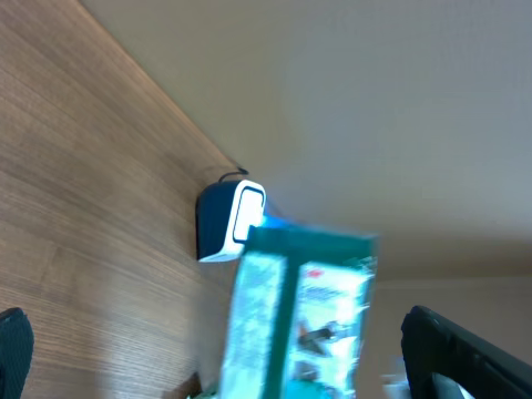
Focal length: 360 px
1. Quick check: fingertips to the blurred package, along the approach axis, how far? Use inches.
Around 8.0 inches to go.
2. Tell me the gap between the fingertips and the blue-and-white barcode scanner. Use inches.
The fingertips are 16.0 inches from the blue-and-white barcode scanner.
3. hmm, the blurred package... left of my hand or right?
I'm going with right.
